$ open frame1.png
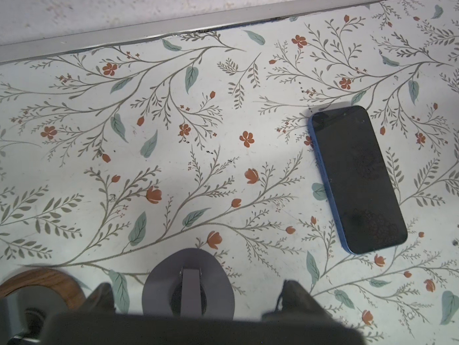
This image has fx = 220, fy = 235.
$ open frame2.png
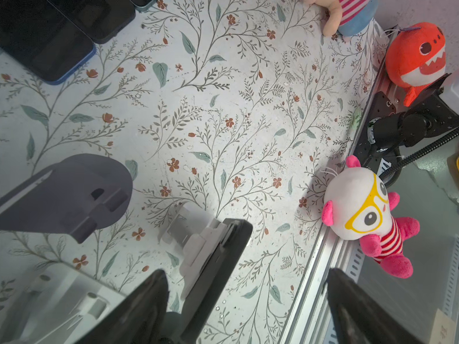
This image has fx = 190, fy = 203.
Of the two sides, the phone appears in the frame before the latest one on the right.
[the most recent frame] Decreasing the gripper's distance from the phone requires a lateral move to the left.
